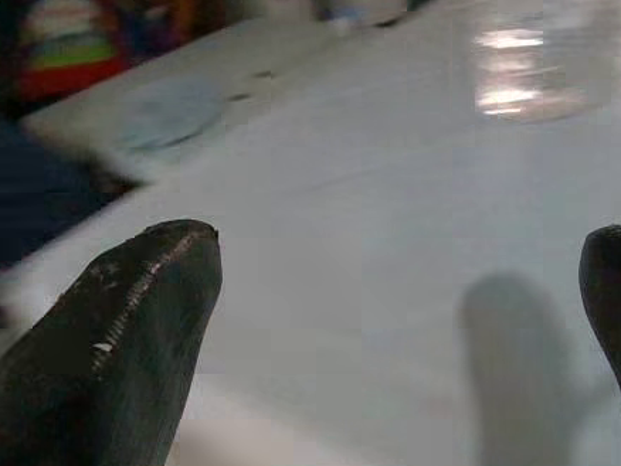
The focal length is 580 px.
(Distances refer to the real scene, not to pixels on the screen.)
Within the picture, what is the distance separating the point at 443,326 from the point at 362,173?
11.7cm

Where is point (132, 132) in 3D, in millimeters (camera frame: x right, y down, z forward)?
(-289, -166, 972)

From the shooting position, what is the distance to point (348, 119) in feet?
1.154

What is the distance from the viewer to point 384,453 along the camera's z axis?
16.7 centimetres

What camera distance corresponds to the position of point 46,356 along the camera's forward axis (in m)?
0.066

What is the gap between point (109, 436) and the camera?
65mm

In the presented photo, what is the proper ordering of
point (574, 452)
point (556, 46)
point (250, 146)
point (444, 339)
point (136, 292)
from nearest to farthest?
point (136, 292), point (574, 452), point (444, 339), point (556, 46), point (250, 146)

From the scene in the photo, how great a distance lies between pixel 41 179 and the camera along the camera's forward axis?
924 millimetres

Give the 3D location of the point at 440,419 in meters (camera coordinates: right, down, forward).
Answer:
(0.038, 0.055, 0.169)

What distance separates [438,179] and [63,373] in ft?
0.770

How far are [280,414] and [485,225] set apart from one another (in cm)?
11.5

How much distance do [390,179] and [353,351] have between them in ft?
0.373

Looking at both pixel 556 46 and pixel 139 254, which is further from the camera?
pixel 556 46

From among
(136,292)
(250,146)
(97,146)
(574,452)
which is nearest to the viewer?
(136,292)

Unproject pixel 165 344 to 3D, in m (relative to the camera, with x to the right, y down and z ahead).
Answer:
(-0.019, 0.015, 0.080)

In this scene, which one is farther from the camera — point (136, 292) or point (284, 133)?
point (284, 133)

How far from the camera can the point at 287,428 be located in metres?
0.183

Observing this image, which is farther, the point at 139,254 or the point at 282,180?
the point at 282,180

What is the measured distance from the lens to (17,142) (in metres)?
0.932

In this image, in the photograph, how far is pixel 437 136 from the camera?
0.312m

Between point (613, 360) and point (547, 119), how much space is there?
242mm

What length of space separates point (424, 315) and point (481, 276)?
0.028 metres

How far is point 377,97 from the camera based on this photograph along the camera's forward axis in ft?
1.224
